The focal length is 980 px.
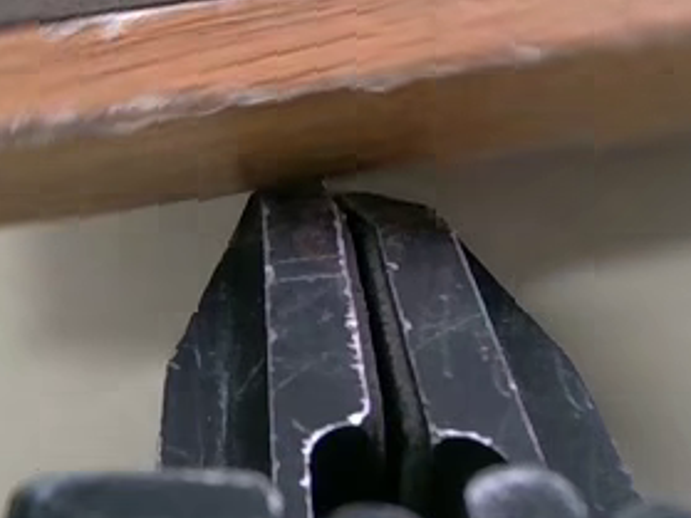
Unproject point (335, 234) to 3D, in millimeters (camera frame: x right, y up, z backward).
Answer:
(-1, 2, -85)

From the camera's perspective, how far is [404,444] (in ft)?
0.222

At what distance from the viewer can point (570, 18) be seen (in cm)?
7.9

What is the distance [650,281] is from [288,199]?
43 mm

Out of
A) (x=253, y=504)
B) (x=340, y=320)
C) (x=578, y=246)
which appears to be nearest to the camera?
(x=253, y=504)

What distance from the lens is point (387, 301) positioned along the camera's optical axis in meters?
0.078

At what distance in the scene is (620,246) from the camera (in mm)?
110

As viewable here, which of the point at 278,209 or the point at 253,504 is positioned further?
the point at 278,209

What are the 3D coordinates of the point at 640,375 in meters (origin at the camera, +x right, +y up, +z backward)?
(0.030, -0.012, -0.105)

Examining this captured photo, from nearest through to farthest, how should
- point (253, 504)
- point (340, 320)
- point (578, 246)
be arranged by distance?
point (253, 504) < point (340, 320) < point (578, 246)

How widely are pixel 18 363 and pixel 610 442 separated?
0.229ft

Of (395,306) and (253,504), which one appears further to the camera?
(395,306)

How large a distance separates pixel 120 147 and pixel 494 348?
0.035m

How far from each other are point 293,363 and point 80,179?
0.097 feet

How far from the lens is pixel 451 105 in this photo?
0.083 metres

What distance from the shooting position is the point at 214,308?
8.1 centimetres

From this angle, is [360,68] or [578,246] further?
[578,246]

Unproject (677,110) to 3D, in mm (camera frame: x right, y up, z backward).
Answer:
(30, 13, -90)

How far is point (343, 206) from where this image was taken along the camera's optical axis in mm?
92

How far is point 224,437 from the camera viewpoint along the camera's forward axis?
0.220ft

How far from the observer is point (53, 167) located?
83 mm

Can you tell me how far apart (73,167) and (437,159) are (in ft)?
0.112
